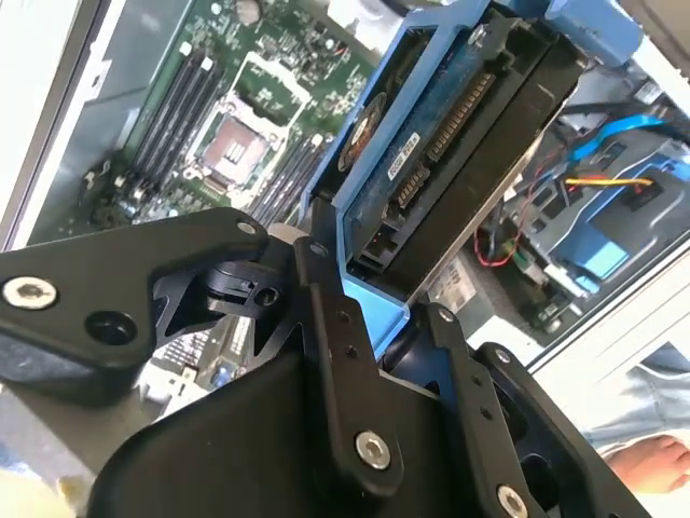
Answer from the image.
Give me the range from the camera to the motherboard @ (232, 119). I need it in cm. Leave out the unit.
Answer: 40.5
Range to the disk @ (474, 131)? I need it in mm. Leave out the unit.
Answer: 116
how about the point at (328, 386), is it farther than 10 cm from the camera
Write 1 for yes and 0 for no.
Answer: 0
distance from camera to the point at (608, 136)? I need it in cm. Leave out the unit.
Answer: 32.8
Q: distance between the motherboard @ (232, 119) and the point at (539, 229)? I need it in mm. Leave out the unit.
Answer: 294
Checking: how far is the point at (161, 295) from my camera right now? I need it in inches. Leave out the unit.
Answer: 3.3
